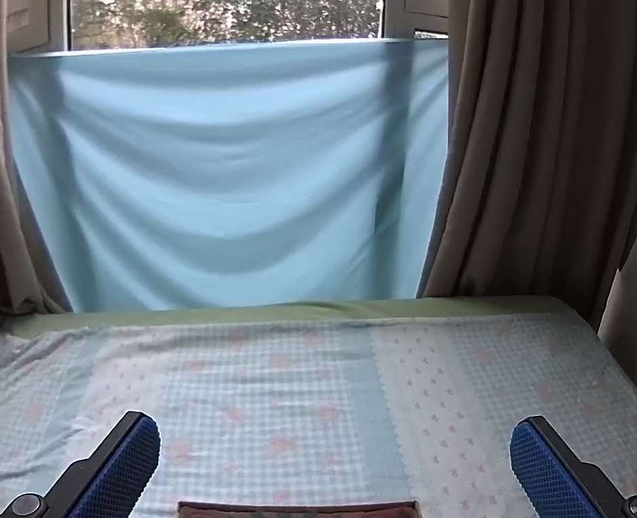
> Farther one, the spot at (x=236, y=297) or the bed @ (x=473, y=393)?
spot at (x=236, y=297)
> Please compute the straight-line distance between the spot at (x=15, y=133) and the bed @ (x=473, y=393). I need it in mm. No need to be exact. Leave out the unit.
1350
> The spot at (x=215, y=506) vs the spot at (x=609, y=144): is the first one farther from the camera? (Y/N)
N.
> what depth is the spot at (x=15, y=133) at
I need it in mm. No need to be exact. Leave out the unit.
938
